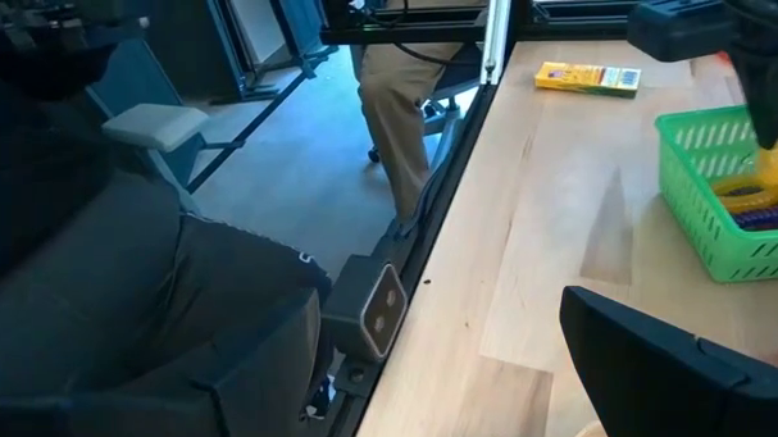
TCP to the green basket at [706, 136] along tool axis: 7.6 in
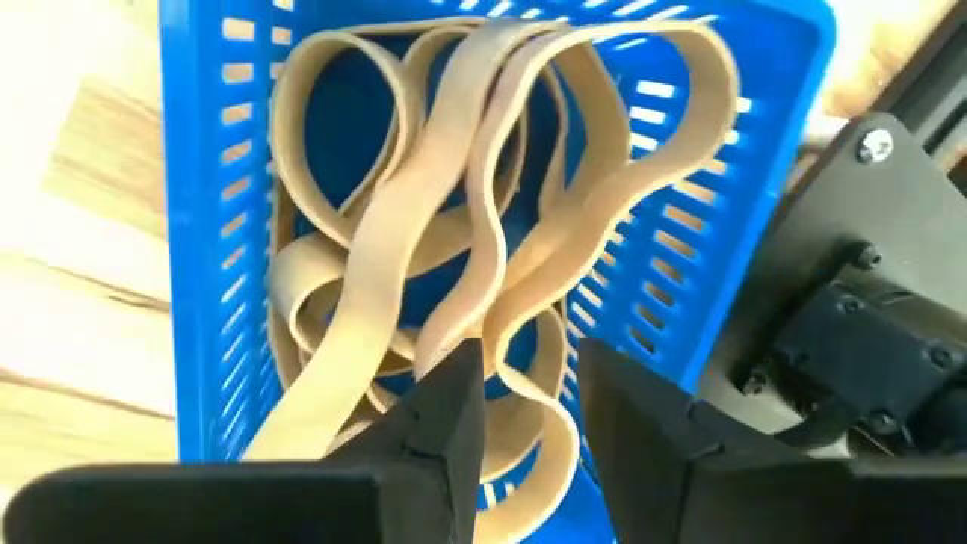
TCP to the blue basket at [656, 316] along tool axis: 1.0 in
